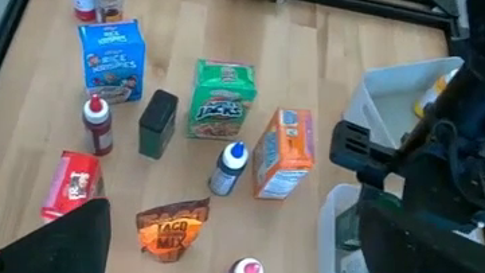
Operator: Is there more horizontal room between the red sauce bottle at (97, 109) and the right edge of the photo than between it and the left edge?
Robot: yes
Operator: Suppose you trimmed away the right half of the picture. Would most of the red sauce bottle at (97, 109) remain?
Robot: yes
